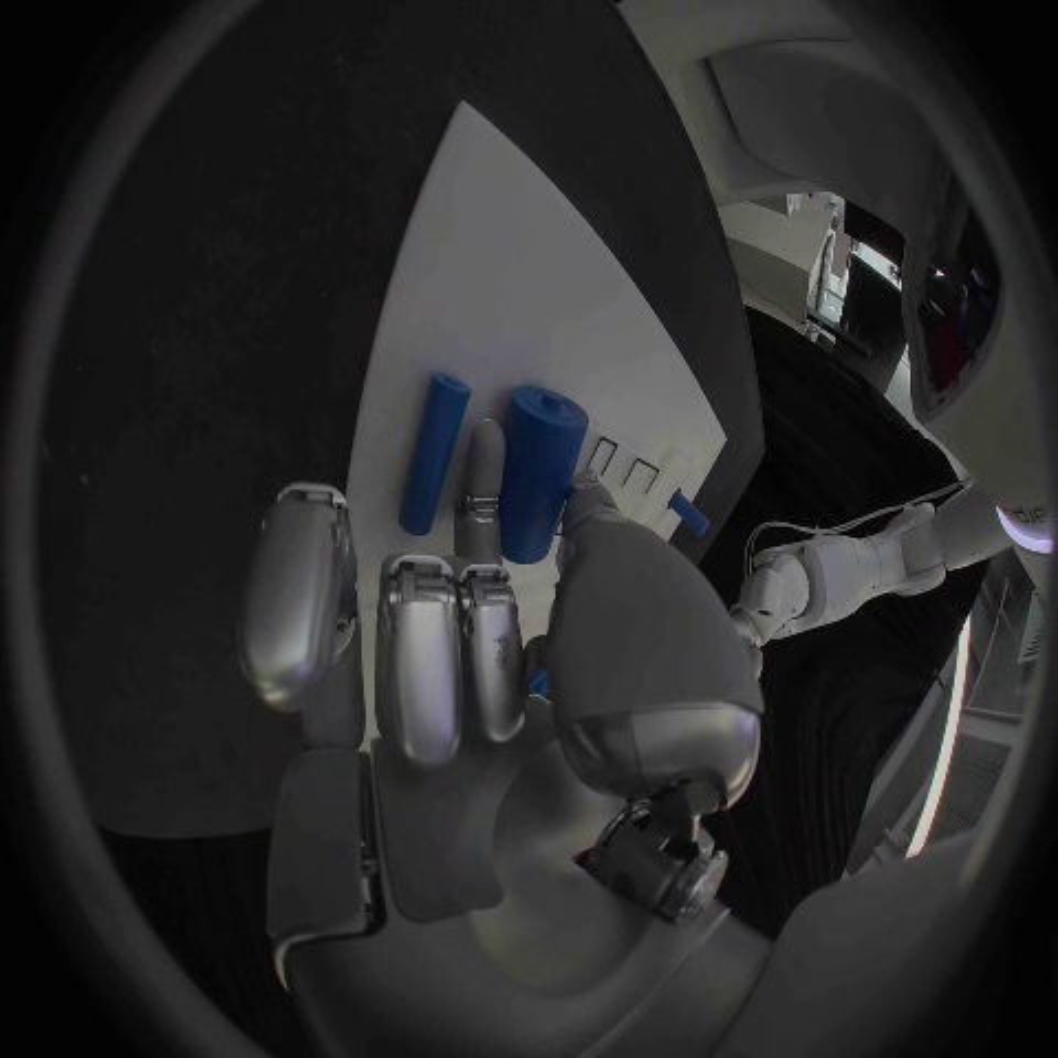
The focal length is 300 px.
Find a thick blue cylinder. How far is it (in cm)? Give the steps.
Location: (536, 461)
Endpoints: (504, 474), (572, 476)
Size in the image = sqrt((572 - 504)^2 + (476 - 474)^2) = 68 px
True size: about 2.8 cm
Distance = focal length * true size / size in the image = 300 * 2.8 / 68 = 12.4 cm
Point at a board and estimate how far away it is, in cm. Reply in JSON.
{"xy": [450, 289], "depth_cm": 8.7}
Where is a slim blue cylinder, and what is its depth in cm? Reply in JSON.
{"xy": [433, 452], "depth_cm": 10.1}
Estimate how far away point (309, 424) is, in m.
0.085
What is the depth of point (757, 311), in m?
1.039
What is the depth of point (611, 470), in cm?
17.3
